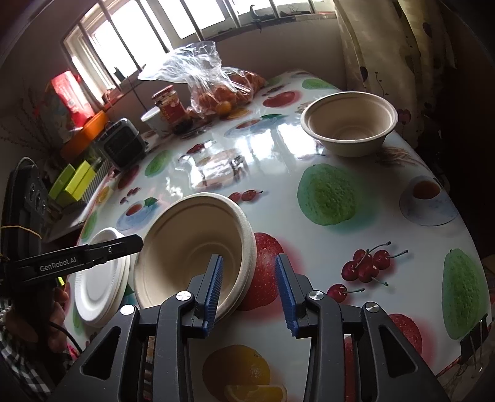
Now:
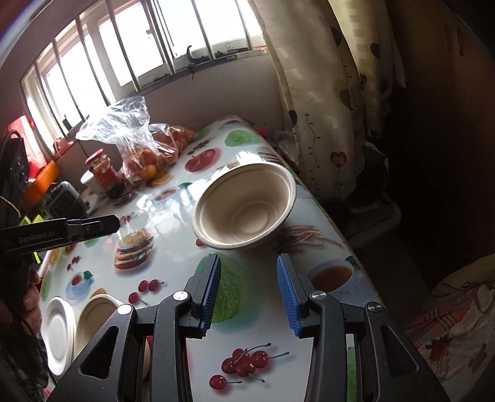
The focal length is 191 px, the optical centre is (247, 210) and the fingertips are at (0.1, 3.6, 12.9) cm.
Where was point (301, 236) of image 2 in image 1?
[397, 155]
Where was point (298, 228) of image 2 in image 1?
[393, 149]
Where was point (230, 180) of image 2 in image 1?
[330, 103]
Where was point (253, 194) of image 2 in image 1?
[350, 119]
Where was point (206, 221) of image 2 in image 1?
[314, 129]
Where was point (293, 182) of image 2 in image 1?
[393, 108]
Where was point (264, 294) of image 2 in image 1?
[377, 196]
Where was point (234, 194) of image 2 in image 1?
[333, 116]
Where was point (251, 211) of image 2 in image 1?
[349, 132]
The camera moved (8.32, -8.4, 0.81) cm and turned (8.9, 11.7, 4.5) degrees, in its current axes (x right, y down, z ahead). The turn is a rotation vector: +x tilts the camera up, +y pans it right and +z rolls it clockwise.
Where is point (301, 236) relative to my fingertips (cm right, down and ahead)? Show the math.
Same point in image 1: (397, 155)
Lens distortion: too large to triangulate
Estimated depth ≈ 21.9 cm
Right of the camera ≈ 6.5 cm
Down from the camera ≈ 3.1 cm
Offset = (right, down, depth) − fingertips = (6.5, 3.1, 21.9) − (0.1, 3.6, 12.9) = (6.4, -0.5, 9.0) cm
Between the fingers? no
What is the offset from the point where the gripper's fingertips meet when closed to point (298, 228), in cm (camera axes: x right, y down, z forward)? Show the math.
Same point in image 1: (393, 149)
Lens distortion: too large to triangulate
Estimated depth ≈ 22.7 cm
Right of the camera ≈ 6.3 cm
Down from the camera ≈ 2.2 cm
Offset = (right, down, depth) − fingertips = (6.3, 2.2, 22.7) − (0.1, 3.6, 12.9) = (6.2, -1.4, 9.8) cm
Between the fingers? no
